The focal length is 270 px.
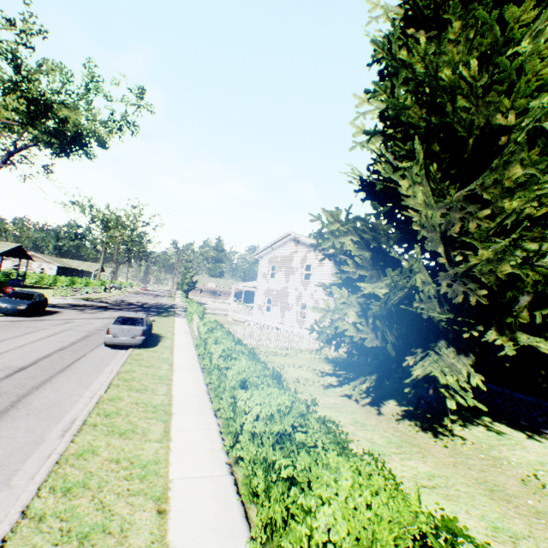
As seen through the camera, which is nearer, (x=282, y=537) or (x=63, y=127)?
(x=282, y=537)

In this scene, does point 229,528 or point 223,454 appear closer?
point 229,528

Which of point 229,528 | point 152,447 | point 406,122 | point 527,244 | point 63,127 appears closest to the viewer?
point 229,528

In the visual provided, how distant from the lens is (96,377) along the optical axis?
31.5ft

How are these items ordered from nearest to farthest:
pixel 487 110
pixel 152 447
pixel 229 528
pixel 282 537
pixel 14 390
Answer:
1. pixel 282 537
2. pixel 229 528
3. pixel 152 447
4. pixel 14 390
5. pixel 487 110

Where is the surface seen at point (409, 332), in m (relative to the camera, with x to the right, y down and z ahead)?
(4.51, 1.95, 9.11)

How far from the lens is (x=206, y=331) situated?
42.2ft

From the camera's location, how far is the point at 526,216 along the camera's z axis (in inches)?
327

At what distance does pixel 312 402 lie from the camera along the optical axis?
4.95 metres

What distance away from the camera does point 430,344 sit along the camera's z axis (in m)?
8.98

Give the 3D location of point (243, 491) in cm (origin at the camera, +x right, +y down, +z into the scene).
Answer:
(-51, 368, 463)

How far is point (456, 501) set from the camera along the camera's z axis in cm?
545

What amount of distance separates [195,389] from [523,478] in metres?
9.19

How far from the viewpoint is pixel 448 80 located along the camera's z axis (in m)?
8.41

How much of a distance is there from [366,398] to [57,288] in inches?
1550

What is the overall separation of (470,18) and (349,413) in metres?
14.2

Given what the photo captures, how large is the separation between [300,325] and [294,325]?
771 millimetres

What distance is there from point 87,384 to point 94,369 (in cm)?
162

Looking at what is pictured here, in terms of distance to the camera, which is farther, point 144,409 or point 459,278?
point 459,278

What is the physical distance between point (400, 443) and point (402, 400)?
4.32m

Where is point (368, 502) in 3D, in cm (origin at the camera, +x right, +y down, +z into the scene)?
(92, 223, 268)

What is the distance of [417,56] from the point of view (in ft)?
28.5

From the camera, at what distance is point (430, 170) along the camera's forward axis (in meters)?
10.5
